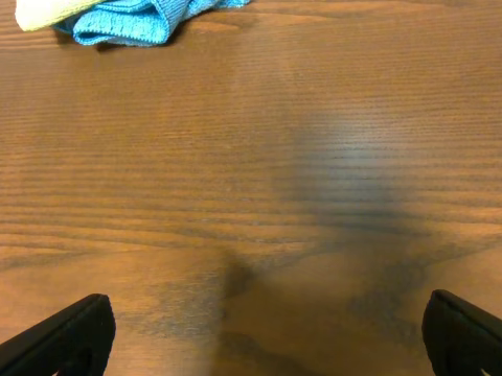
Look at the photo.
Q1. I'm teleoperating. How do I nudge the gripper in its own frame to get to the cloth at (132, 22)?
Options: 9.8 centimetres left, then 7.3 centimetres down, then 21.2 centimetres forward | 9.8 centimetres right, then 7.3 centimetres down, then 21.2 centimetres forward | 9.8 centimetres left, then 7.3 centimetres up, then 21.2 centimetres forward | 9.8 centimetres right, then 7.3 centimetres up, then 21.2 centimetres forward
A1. 9.8 centimetres left, then 7.3 centimetres up, then 21.2 centimetres forward

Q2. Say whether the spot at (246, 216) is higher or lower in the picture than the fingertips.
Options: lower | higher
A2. higher

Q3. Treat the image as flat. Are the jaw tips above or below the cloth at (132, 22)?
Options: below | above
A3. below

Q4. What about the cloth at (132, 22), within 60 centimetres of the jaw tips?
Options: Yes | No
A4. Yes

